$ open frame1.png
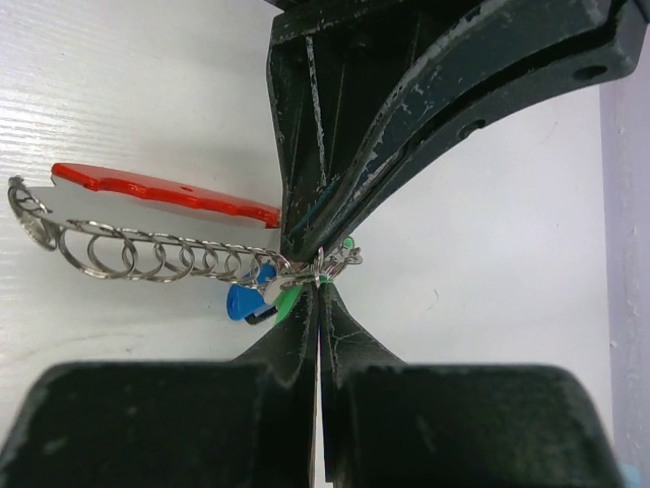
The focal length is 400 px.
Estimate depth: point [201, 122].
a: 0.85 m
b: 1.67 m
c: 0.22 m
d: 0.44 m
c
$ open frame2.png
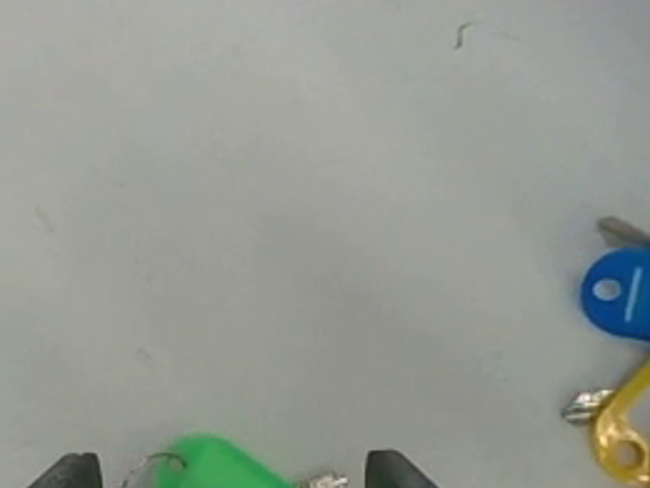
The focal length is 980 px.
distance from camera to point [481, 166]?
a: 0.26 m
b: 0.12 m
a
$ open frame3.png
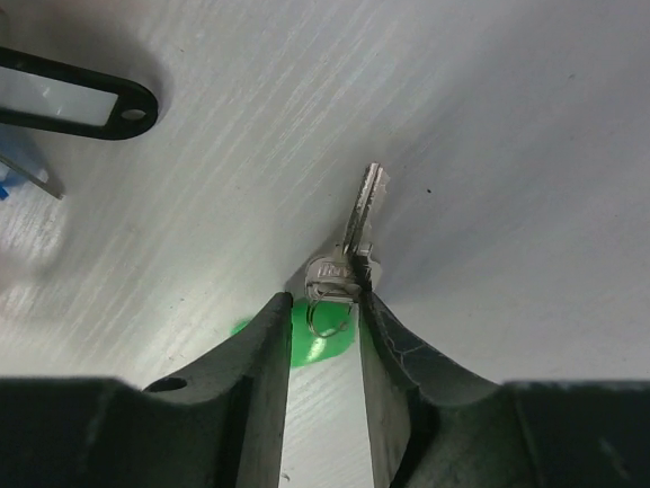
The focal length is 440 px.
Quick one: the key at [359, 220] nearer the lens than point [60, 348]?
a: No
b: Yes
b
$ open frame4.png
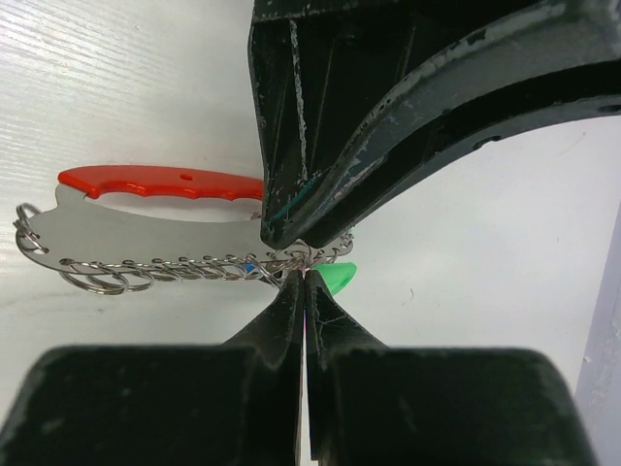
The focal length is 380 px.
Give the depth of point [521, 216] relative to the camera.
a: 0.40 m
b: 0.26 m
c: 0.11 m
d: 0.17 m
a
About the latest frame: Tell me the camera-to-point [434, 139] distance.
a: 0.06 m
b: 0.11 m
b
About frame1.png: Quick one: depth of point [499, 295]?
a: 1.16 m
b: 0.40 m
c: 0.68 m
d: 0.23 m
b
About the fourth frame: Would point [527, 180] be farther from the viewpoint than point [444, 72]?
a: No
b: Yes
b
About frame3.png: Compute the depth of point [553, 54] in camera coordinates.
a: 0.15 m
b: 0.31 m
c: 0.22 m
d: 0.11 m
d
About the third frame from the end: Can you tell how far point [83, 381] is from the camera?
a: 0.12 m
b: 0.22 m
b
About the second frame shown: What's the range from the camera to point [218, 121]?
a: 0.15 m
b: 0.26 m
b
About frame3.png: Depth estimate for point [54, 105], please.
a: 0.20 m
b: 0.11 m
b
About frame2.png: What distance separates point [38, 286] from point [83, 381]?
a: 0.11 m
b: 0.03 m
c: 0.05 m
b
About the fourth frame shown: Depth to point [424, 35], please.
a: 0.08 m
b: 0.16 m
a
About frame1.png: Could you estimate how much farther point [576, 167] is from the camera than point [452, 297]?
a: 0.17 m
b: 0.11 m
a
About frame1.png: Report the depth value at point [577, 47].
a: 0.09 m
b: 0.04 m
a
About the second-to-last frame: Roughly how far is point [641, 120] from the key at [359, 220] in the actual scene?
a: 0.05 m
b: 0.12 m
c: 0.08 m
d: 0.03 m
c
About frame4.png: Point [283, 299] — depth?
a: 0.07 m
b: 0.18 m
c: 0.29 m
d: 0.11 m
d
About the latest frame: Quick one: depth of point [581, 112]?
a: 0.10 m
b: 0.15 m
a
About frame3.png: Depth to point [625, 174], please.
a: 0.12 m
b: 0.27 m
a
